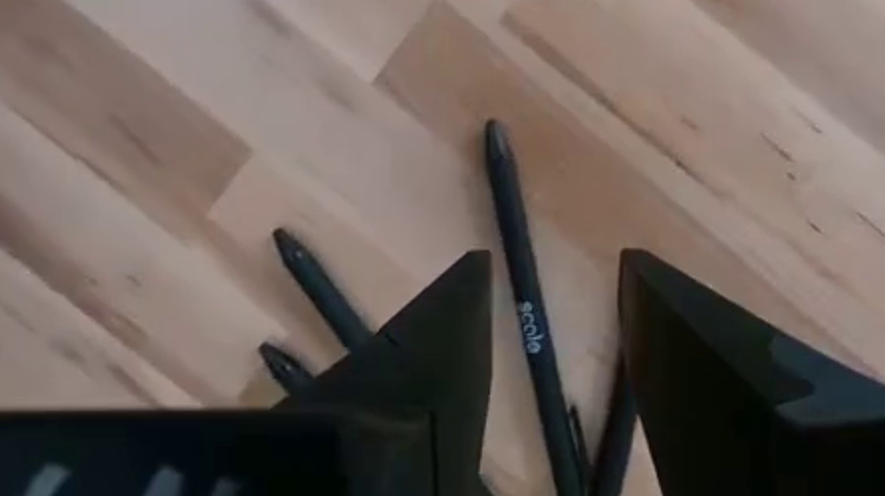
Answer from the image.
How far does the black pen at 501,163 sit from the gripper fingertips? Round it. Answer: Approximately 12 centimetres
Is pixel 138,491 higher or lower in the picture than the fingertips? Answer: Lower
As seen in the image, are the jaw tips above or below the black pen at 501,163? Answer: Below
